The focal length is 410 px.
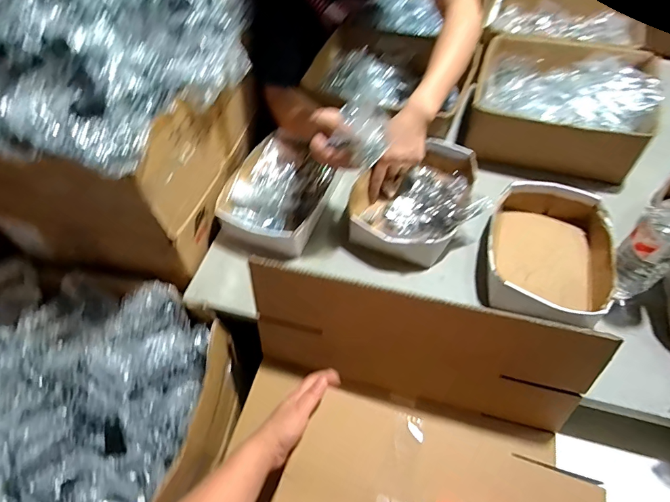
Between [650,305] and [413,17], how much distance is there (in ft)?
2.713

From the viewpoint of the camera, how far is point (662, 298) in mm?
633

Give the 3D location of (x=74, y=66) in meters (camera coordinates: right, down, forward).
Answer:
(-0.322, -0.227, 0.510)

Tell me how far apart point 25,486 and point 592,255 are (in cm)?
94.8

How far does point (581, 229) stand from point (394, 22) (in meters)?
0.667

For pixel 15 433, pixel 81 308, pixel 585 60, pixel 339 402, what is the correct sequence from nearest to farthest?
pixel 339 402, pixel 15 433, pixel 81 308, pixel 585 60

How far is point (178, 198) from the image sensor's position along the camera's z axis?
65.9cm

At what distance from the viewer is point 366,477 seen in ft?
1.653

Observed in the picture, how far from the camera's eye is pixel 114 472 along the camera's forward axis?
23.80 inches

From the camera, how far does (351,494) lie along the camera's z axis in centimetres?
49.7

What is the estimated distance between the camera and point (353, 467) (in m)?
0.512

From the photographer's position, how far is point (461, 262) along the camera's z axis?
2.356 ft

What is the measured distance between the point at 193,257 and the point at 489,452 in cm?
55.4

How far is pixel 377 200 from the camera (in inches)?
31.27

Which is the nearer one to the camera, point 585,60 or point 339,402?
point 339,402

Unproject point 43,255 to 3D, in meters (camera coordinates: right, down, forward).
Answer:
(-0.542, 0.008, 0.766)

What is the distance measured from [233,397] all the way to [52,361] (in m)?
0.303

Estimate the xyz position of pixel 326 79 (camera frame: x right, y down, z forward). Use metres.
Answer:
(-0.020, -0.383, 0.919)

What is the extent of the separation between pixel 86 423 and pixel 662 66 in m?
1.467

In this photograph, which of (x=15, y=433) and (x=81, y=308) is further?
(x=81, y=308)

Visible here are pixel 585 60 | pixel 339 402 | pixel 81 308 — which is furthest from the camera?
pixel 585 60

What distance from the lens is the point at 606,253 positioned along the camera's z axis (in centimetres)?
65.3
